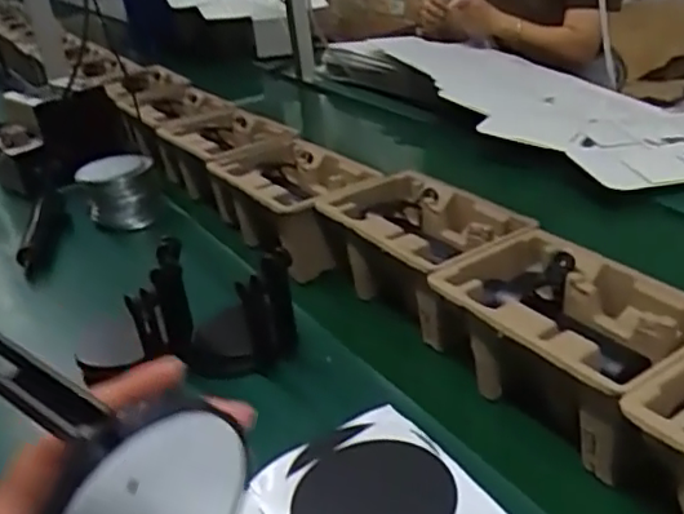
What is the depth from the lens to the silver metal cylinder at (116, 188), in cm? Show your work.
Edges: (75, 182), (156, 182)
Actual size across the line of sight ≈ 12.5 cm
Size in the image = 156 - 75 = 81 px
Focal length ≈ 720 px
Depth = focal length × actual size / size in the image = 720 × 12.5 / 81 = 111.1 cm
